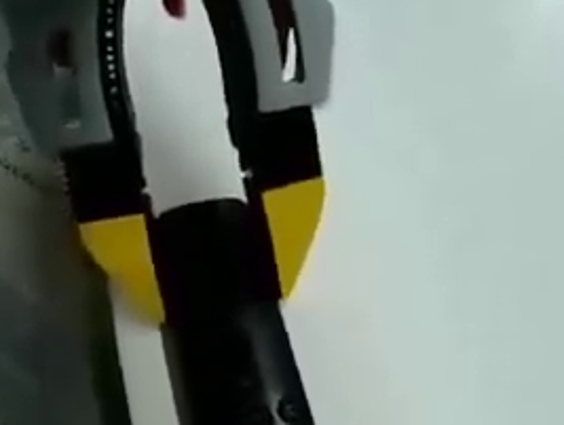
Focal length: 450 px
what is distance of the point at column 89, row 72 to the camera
About 11 centimetres
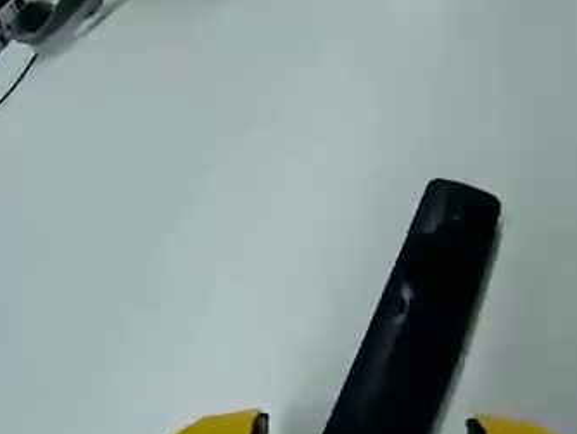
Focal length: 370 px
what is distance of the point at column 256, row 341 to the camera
About 16 centimetres
